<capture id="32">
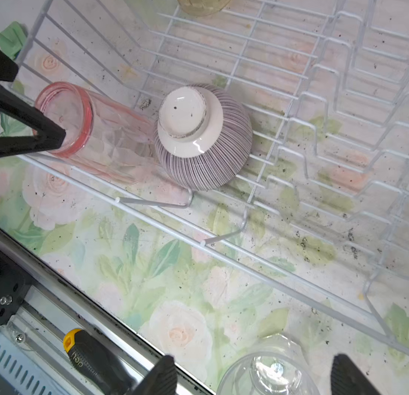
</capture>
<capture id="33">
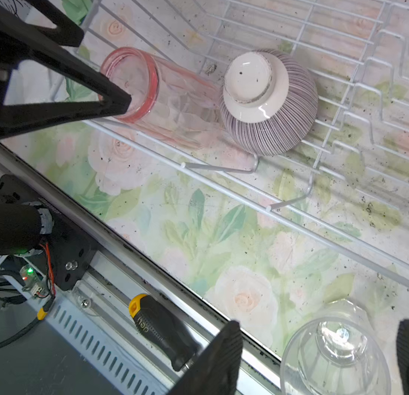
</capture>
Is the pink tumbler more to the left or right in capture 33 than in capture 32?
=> Right.
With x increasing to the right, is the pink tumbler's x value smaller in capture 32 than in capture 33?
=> Yes.
